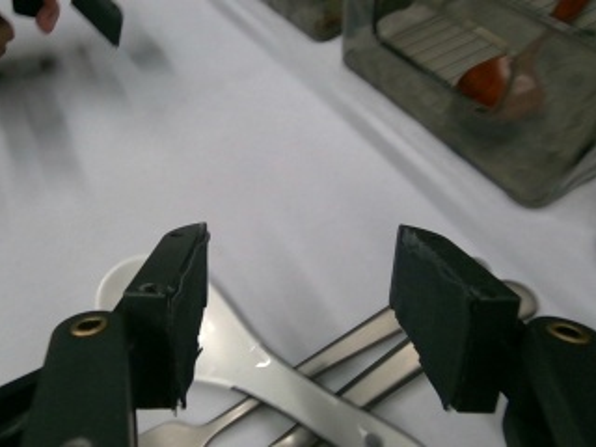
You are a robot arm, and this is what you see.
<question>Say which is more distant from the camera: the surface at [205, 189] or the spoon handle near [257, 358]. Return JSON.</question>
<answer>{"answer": "surface at [205, 189]"}</answer>
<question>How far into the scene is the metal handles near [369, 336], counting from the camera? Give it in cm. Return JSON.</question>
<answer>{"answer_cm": 16.0}</answer>
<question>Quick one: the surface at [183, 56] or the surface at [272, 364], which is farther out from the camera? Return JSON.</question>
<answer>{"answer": "surface at [183, 56]"}</answer>
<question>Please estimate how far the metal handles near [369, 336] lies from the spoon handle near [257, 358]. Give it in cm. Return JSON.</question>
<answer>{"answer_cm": 4.4}</answer>
